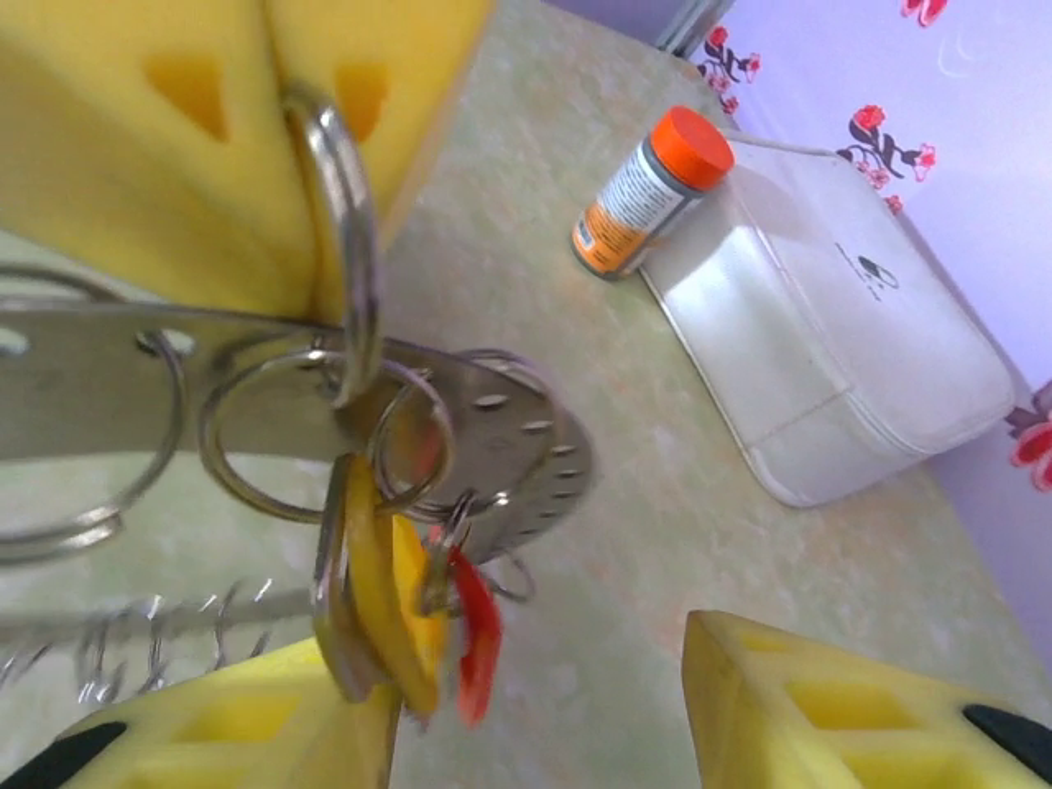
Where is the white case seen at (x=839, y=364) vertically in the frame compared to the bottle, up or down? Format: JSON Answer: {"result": "down"}
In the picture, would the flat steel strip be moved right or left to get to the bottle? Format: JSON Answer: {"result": "right"}
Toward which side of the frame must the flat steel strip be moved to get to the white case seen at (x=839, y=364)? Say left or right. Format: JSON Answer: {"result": "right"}
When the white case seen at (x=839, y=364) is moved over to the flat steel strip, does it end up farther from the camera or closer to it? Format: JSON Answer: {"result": "closer"}
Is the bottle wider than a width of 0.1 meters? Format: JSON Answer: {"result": false}
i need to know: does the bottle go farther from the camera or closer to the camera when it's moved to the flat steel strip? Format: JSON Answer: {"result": "closer"}
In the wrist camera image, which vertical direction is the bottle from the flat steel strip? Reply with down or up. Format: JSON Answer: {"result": "up"}
